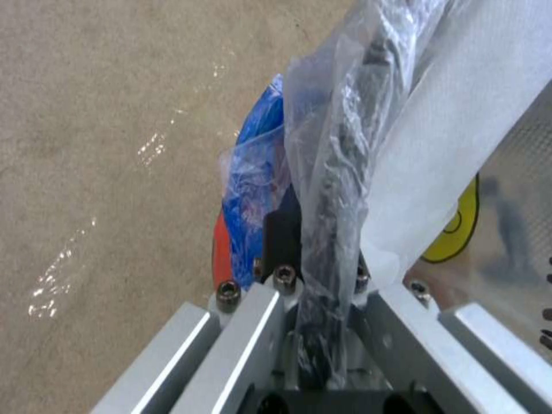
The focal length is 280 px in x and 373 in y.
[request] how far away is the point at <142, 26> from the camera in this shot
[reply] 536 mm
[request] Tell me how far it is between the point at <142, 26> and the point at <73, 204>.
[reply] 297 mm
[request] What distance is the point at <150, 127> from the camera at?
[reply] 469 mm
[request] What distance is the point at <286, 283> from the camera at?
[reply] 96 mm
